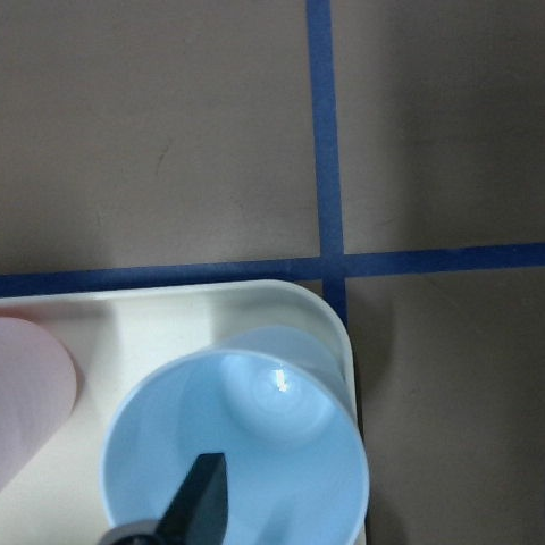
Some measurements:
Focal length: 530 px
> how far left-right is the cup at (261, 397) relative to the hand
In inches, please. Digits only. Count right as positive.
-2.1
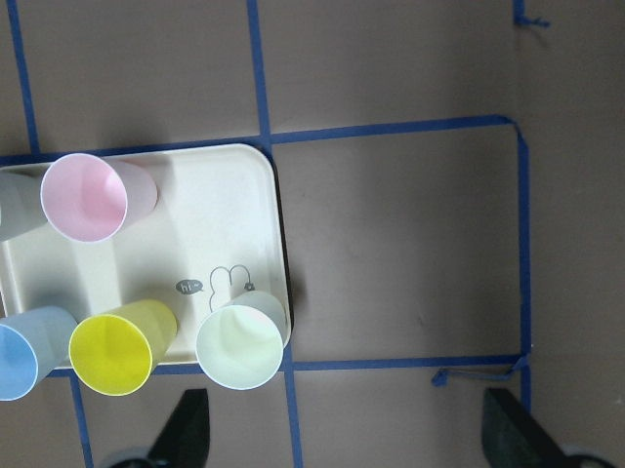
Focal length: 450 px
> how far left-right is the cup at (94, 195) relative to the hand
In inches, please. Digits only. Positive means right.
-9.0
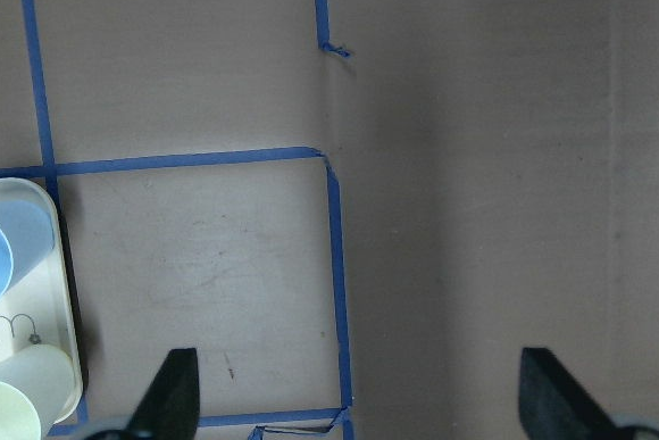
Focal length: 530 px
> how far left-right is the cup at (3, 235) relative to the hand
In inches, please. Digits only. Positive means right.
-9.5
